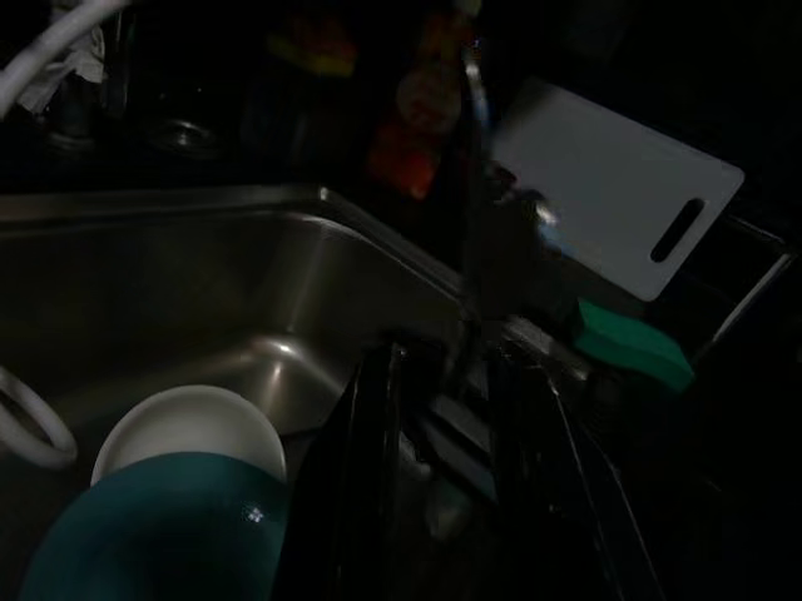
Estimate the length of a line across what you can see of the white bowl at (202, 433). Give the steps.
Real size ≈ 12.9 cm
Edge pixels: (108, 436), (276, 432)
Apparent size = √((276 - 108)² + (436 - 432)²) = 168 px
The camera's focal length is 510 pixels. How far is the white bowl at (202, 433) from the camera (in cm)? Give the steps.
Depth = focal length · real size / apparent size = 510 · 12.9 / 168 = 39.2 cm
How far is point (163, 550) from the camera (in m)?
0.358
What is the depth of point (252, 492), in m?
0.417
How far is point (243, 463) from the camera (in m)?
0.424
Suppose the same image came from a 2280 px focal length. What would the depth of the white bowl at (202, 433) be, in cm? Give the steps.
Depth = focal length · real size / apparent size = 2280 · 12.9 / 168 = 175.1 cm
